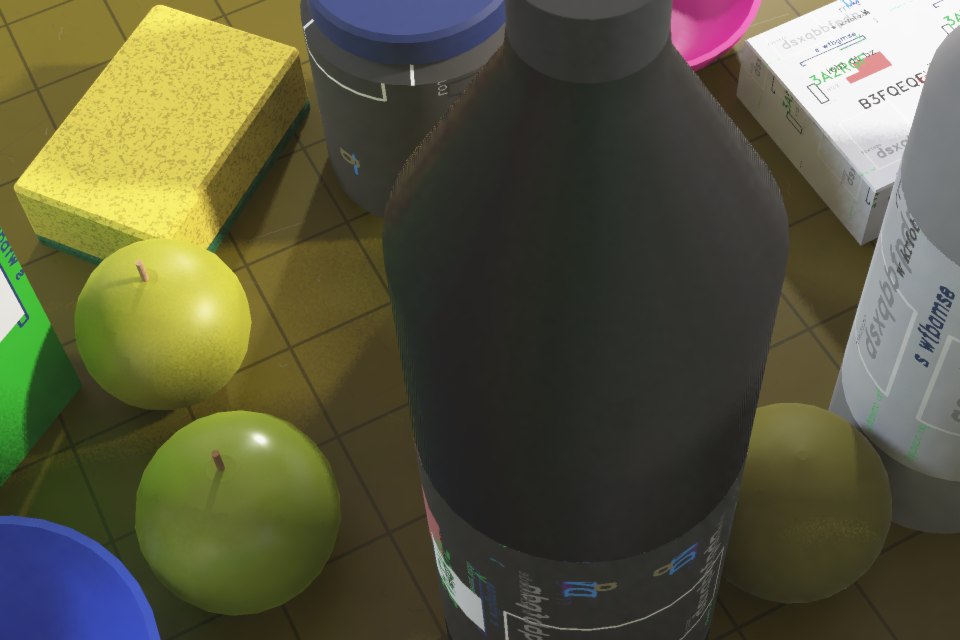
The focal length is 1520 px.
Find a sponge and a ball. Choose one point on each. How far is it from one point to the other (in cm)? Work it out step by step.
Sponge: pixel (166, 139), depth: about 60.4 cm
Ball: pixel (806, 506), depth: about 47.6 cm
Offset in the image plane: about 26.2 cm
Depth offset = 60.4 - 47.6 = 12.8 cm
Straight-line distance = sqrt(offset in the image plane^2 + depth offset^2) = sqrt(26.2^2 + 12.8^2) = 29.2 cm
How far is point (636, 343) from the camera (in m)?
0.30
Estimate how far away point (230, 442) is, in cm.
49.8
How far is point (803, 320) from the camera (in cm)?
58.8
